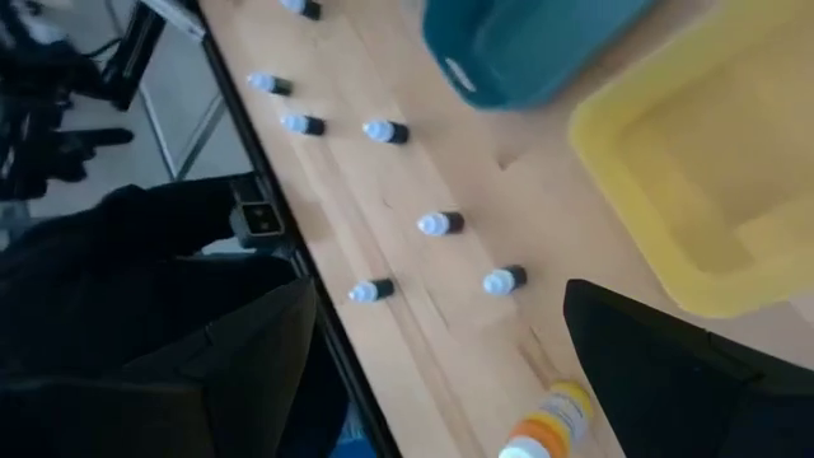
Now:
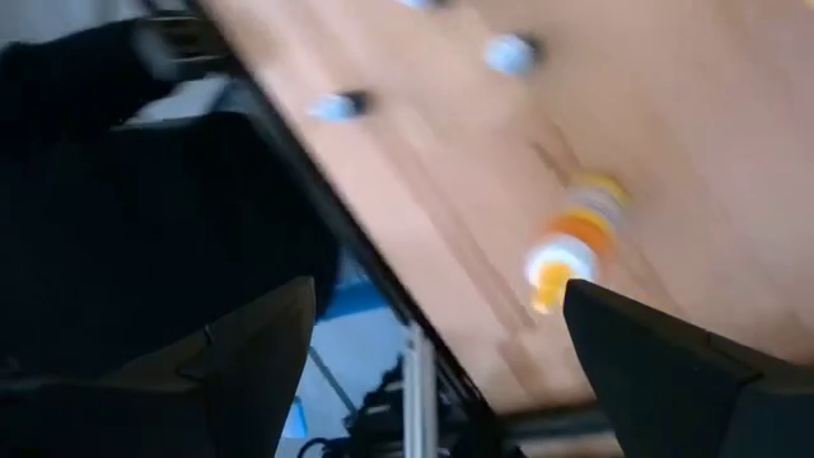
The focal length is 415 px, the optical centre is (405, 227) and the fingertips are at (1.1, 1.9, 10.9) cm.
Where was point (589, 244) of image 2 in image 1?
[549, 451]
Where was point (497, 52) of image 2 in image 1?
[488, 281]
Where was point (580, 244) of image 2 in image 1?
[541, 450]
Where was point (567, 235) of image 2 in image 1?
[531, 438]
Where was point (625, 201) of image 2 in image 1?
[586, 409]
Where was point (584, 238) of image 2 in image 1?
[546, 445]
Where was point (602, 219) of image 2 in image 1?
[563, 428]
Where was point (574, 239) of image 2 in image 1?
[536, 442]
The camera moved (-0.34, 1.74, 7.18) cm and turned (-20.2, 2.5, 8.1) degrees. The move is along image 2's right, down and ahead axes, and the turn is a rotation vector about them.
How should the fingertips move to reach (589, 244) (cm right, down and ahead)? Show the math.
Match in image 1: (549, 451)
Lens distortion: small
Without the rotation = (549, 451) rotated by (20.2, -2.5, -8.1) degrees = (532, 267)
Shift in x = 532 - 589 = -57 px
Pixels from centre = 532 - 405 = 127 px
Depth = (focal length * move right - pixels from centre * move ahead) / shift = (415 * (-0.34) - 127 * 7.18) / (-57) = (-141.1 - 911.86) / (-57) = -1052.96 / (-57) = 18.5 cm
Right of the camera = (x - centre x) * depth / focal length = (589 - 405) * 18.5 / 415 = 8.2 cm
Down from the camera = (y - centre y) * depth / focal length = (244 - 227) * 18.5 / 415 = 0.8 cm
Offset = (right, down, depth) - fingertips = (8.2, 0.8, 18.5) - (1.1, 1.9, 10.9) = (7.1, -1.1, 7.6) cm
Between the fingers? no
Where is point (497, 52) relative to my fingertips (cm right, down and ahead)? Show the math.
Match in image 1: (488, 281)
Lens distortion: small
Without the rotation = (488, 281) rotated by (20.2, -2.5, -8.1) degrees = (467, 122)
Shift in y = 122 - 52 = 70 px
Pixels from centre = 122 - 227 = -105 px
Depth = (focal length * move down - pixels from centre * move ahead) / shift = (415 * 1.74 - (-105) * 7.18) / 70 = (722.1 - (-753.9)) / 70 = 1476 / 70 = 21.1 cm
Right of the camera = (x - centre x) * depth / focal length = (497 - 405) * 21.1 / 415 = 4.7 cm
Down from the camera = (y - centre y) * depth / focal length = (52 - 227) * 21.1 / 415 = -8.9 cm
Offset = (right, down, depth) - fingertips = (4.7, -8.9, 21.1) - (1.1, 1.9, 10.9) = (3.6, -10.8, 10.2) cm
Between the fingers? no
